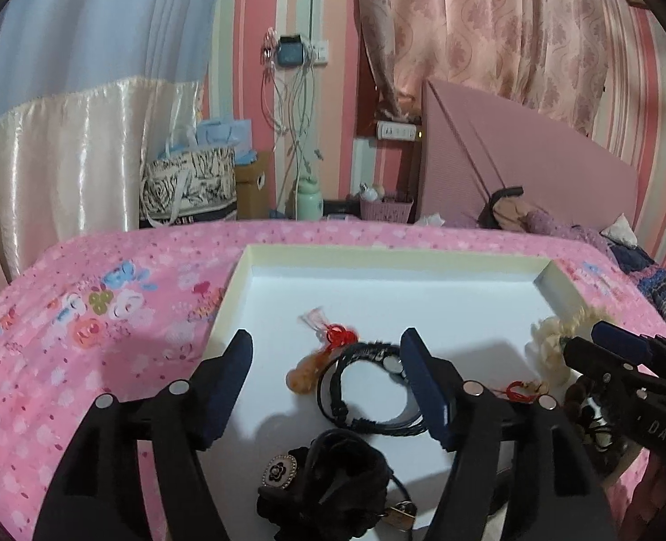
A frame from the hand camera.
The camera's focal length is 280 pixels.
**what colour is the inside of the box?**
The inside of the box is white.

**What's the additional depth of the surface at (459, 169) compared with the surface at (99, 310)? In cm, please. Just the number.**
69.8

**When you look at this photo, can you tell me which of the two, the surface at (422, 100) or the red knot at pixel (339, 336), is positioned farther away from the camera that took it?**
surface at (422, 100)

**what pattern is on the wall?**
The wall has vertical stripes.

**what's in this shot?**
A gripper is over a shallow open box holding hair ties and small trinkets, set on a bed in a room with curtains and bags in the background.

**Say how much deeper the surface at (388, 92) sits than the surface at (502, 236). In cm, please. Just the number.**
46.7

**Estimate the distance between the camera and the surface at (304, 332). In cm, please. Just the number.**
19.8

